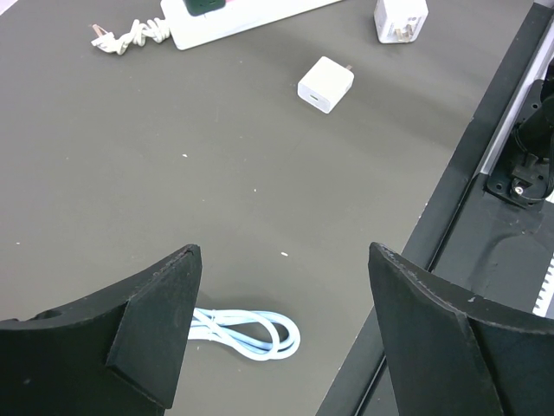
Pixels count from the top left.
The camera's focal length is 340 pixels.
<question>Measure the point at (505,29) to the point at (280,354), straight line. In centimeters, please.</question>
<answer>That's roughly 57.7 centimeters.</answer>
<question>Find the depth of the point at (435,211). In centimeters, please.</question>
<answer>Approximately 42.5 centimeters.</answer>
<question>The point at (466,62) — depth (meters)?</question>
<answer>The point at (466,62) sits about 0.496 meters away.</answer>
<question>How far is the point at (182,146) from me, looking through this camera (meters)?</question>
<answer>The depth is 0.451 meters.</answer>
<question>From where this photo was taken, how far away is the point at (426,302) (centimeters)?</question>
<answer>8.5 centimeters from the camera.</answer>
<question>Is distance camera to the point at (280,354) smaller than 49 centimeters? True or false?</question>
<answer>True.</answer>
